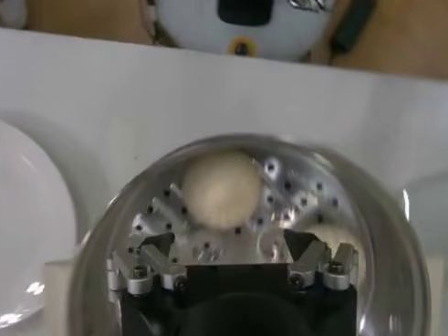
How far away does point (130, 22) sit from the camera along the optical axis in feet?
3.603

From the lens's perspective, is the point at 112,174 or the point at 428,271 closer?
the point at 428,271

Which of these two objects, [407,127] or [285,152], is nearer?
[285,152]

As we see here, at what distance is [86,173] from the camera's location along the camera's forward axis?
0.438 meters

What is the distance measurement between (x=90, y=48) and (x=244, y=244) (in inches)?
13.44

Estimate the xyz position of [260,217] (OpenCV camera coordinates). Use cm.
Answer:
(3.7, 5.0, 30.4)

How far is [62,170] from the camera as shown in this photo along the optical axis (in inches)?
17.15

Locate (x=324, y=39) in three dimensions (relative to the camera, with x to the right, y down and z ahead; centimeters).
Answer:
(38.2, -48.8, 115.1)

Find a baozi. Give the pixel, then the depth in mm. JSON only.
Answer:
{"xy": [220, 189], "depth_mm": 255}

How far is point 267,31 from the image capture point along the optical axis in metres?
0.893

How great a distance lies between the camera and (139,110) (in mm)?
434

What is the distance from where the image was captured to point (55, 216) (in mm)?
426

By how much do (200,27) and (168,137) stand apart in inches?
22.75

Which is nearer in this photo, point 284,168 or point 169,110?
point 284,168

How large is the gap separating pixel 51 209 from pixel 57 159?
0.239ft

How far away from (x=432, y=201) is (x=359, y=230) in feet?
0.834

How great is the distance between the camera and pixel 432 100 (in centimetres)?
45.4

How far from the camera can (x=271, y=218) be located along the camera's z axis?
0.305 metres
